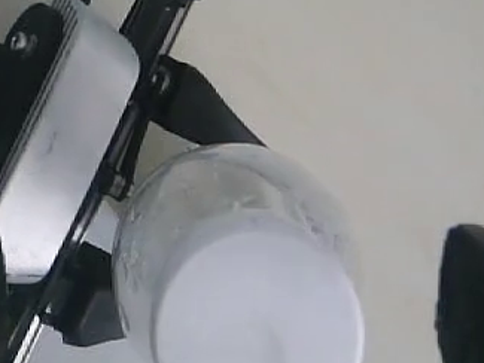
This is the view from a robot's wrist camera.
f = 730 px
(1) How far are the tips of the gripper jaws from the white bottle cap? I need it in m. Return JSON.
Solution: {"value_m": 0.025}
